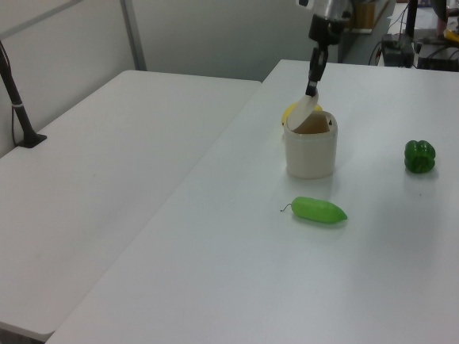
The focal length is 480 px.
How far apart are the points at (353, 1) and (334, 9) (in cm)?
9.9
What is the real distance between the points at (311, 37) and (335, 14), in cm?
7.3
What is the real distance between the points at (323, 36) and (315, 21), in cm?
3.7
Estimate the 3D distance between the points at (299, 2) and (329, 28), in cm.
10.4
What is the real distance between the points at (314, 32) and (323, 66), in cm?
7.9
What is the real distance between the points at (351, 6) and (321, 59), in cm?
12.7
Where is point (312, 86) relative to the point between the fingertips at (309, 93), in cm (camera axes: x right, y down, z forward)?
0.5, -1.2, -2.3
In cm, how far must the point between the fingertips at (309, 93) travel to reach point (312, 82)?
2.9
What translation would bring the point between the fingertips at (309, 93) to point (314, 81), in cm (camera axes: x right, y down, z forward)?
0.8, -2.2, -3.0
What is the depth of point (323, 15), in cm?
105.5
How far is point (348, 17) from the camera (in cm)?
105.8
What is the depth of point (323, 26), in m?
1.057
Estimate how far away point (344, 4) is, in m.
1.029
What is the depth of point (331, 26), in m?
1.056
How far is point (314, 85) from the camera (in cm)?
114.2
